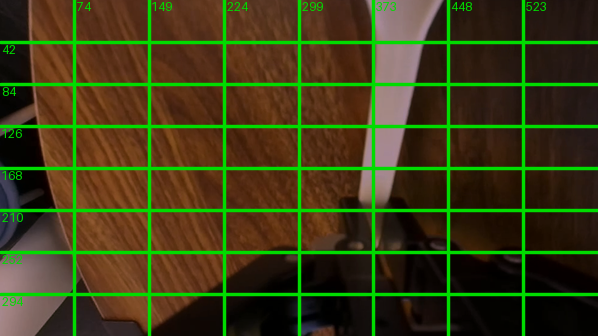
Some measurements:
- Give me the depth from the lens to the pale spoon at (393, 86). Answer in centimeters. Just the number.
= 14.5
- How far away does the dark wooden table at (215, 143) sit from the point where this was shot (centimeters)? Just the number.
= 20.1
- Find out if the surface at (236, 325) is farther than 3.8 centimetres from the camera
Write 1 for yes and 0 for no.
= 1
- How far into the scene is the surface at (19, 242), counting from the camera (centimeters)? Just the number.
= 165.4
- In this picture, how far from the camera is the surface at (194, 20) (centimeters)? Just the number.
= 17.3
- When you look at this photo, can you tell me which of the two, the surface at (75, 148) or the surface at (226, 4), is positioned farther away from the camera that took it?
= surface at (75, 148)
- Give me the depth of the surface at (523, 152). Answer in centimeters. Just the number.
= 17.5
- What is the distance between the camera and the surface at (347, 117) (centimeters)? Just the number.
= 18.1
